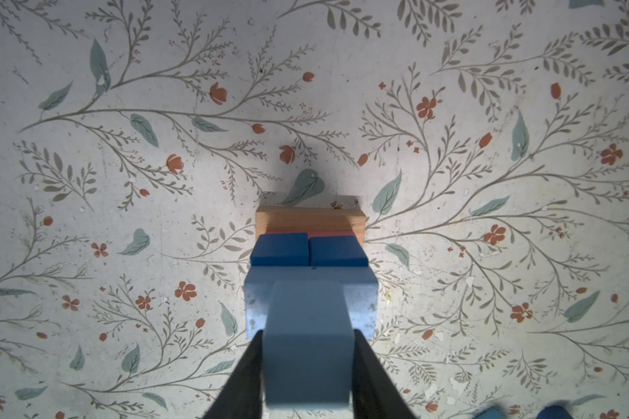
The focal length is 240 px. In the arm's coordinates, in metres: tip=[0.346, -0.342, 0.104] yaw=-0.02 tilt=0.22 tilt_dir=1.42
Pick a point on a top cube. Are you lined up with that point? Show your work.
Top cube: pixel (307, 362)
Where the gripper would land: (305, 345)
Offset right in the image ≈ 0.000 m
Offset up in the image ≈ 0.008 m (measured parallel to the ground, though from here the point appears below the landing spot)
Image right, in the arm's axes = (cos(yaw), sin(yaw)) = (cos(-0.02), sin(-0.02)) = (1.000, -0.020)
Image up, in the arm's axes = (-sin(yaw), cos(yaw)) = (0.020, 1.000)
Move = offset right * image right + offset up * image up = 0.000 * (1.000, -0.020) + 0.008 * (0.020, 1.000) = (0.000, 0.008) m
New position = tip + move = (0.346, -0.342) + (0.000, 0.008) = (0.346, -0.334) m
Distance to move = sqrt(0.000^2 + 0.008^2) = 0.008 m
Lined up (within 0.02 m)? 0.008 < 0.02, so yes
